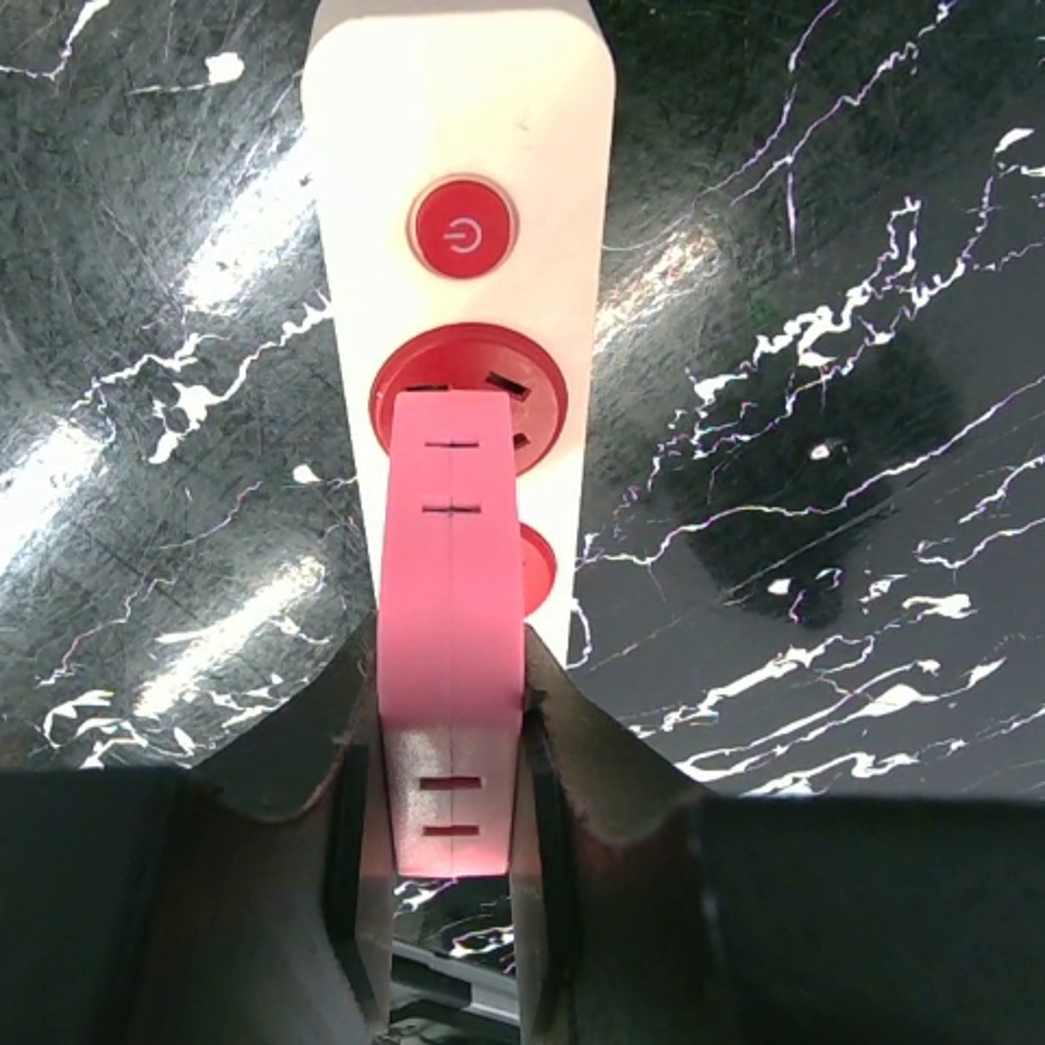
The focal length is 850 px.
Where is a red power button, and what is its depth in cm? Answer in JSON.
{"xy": [464, 229], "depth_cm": 13.3}
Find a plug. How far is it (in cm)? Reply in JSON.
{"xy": [451, 630], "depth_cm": 9.6}
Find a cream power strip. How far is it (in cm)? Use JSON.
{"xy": [460, 131], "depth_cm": 12.4}
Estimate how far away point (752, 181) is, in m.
0.161
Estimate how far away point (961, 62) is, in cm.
14.8
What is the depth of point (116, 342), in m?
0.179
